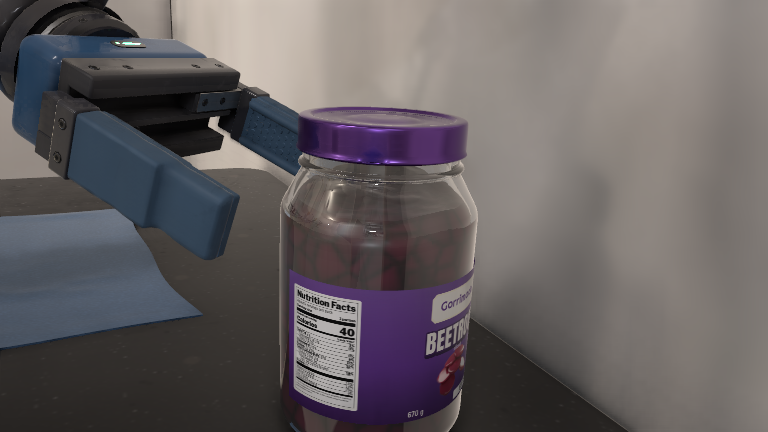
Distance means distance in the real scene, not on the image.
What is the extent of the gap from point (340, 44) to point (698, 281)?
1.262ft

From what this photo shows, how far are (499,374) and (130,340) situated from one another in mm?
203

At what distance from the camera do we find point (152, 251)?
0.467 meters

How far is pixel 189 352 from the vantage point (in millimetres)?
323

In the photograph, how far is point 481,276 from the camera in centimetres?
37.4

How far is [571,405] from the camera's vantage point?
0.292 metres

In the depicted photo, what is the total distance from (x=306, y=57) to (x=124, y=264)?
11.42 inches

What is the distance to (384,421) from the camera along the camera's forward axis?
23.7cm

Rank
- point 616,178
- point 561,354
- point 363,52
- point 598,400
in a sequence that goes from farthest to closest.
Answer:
1. point 363,52
2. point 561,354
3. point 598,400
4. point 616,178

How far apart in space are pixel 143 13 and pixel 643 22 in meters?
1.329

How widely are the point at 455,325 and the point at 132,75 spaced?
0.178 metres

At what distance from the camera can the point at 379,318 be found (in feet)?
0.736

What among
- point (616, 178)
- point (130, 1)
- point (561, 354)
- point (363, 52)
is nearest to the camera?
point (616, 178)

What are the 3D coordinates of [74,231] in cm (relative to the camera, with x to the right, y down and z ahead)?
(-25.9, 1.3, 50.2)

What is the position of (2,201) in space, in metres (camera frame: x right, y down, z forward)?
(-0.368, -0.014, 0.579)

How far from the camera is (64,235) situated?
491mm

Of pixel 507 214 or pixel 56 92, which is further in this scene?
pixel 507 214

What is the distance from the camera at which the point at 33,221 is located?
522 mm

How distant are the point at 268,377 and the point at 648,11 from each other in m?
0.243

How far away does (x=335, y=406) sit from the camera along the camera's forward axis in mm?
238

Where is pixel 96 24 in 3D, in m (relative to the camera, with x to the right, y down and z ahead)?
(-0.142, -0.094, 0.296)

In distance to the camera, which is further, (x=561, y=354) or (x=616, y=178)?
(x=561, y=354)

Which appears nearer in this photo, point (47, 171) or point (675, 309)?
point (675, 309)
